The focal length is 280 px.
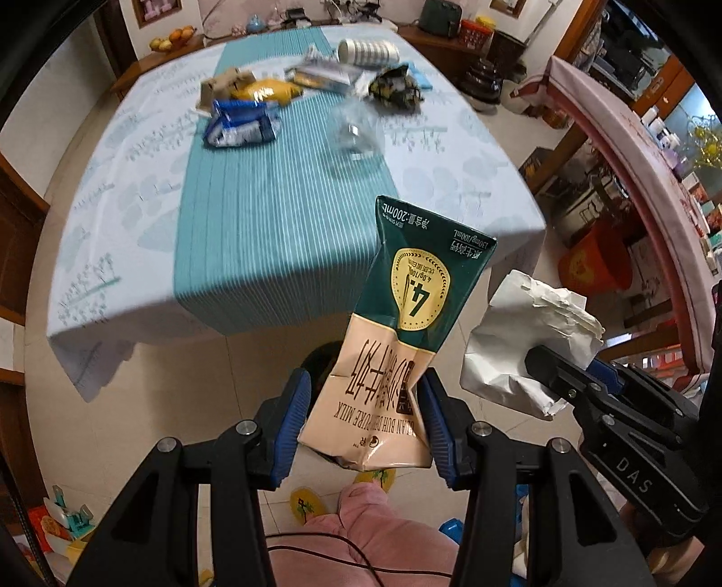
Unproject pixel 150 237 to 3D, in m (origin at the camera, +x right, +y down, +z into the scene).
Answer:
(-0.221, -0.071, 0.225)

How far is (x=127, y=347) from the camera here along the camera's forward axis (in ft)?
1.013

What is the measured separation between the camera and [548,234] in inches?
43.96

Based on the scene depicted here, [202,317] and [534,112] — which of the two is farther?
[534,112]

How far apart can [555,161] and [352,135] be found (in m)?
1.078

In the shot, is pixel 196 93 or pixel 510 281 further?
pixel 196 93

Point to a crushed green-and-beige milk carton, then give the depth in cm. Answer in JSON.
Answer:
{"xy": [397, 334], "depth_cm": 9.5}

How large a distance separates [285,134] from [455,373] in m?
0.844

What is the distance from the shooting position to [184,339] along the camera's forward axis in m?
0.312

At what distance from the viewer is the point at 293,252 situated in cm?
23.3

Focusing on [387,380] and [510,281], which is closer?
[387,380]

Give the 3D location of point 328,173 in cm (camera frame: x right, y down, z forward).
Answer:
(-3.2, -13.6, 26.3)

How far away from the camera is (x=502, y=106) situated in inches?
57.39

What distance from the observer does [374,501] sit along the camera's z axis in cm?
61.1

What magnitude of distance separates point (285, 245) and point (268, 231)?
0.024 metres

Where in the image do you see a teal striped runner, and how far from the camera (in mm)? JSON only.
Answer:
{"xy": [253, 217], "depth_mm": 241}

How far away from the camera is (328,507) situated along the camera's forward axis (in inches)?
28.04

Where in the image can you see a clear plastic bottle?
(357, 136)

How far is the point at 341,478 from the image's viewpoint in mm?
748

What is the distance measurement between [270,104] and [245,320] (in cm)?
25.9
